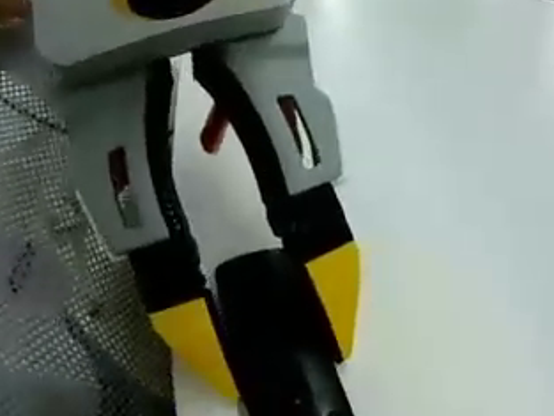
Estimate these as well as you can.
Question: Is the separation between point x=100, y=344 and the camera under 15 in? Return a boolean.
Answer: True

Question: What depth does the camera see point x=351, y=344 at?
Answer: About 5.3 in.

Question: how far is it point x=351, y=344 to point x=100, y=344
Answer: About 5.0 in.

